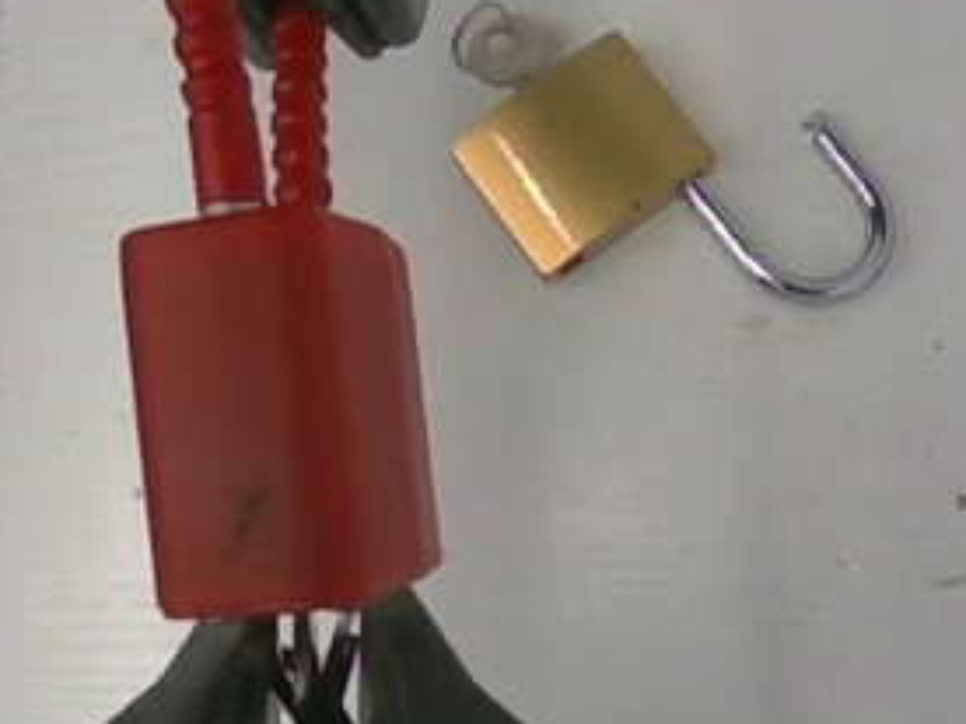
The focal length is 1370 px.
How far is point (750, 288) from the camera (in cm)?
31.5
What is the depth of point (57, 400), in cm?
34.5
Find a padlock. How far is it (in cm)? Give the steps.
Location: (586, 152)
Edges: (497, 216), (663, 92)
Apparent size = √((663 - 497)² + (216 - 92)²) = 207 px
Actual size ≈ 4.7 cm
Distance from the camera = focal length · actual size / apparent size = 1370 · 4.7 / 207 = 31.1 cm
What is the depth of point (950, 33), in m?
0.314
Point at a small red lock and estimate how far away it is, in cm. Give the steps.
Location: (274, 334)
Edges: (257, 210), (303, 610)
Apparent size = √((303 - 257)² + (610 - 210)²) = 403 px
Actual size ≈ 3.1 cm
Distance from the camera = focal length · actual size / apparent size = 1370 · 3.1 / 403 = 10.5 cm
